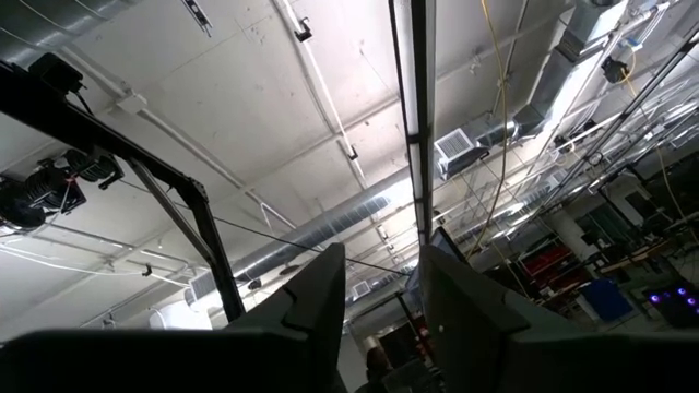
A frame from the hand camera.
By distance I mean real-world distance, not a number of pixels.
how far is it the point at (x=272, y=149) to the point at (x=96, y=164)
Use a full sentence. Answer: The real-world distance between the point at (x=272, y=149) and the point at (x=96, y=164) is approximately 1.3 meters.
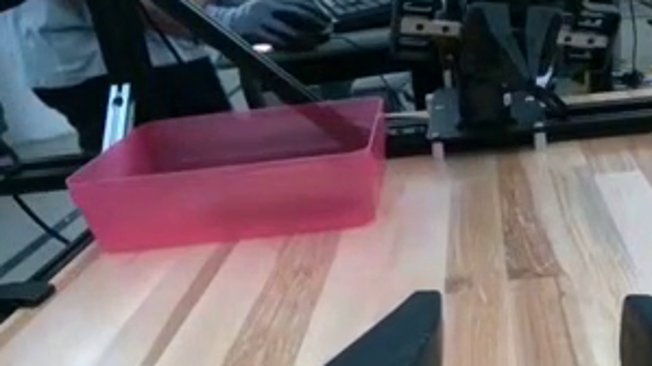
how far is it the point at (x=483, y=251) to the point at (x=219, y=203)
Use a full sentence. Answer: The real-world distance between the point at (x=483, y=251) and the point at (x=219, y=203) is approximately 0.2 meters.
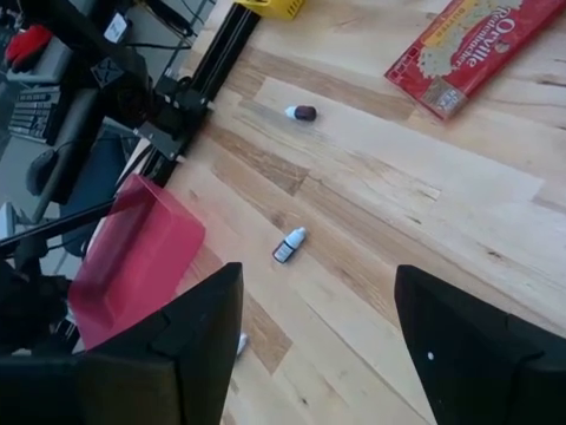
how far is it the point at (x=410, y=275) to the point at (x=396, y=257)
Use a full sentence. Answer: The real-world distance between the point at (x=410, y=275) and the point at (x=396, y=257) is approximately 0.3 meters.
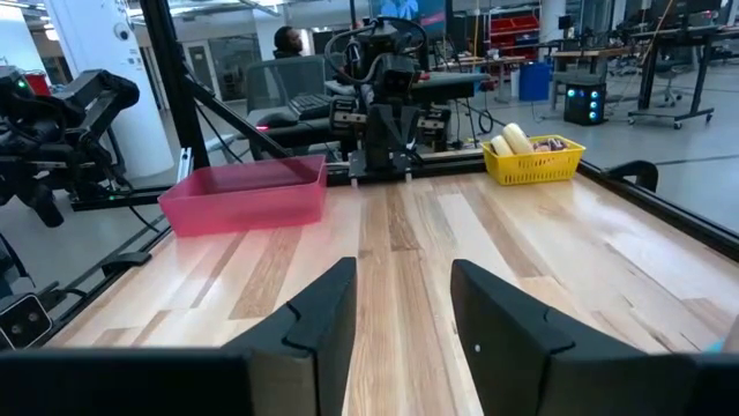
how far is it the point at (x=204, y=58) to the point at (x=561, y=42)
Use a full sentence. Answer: The real-world distance between the point at (x=204, y=58) and the point at (x=561, y=42) is approximately 3.8 meters.
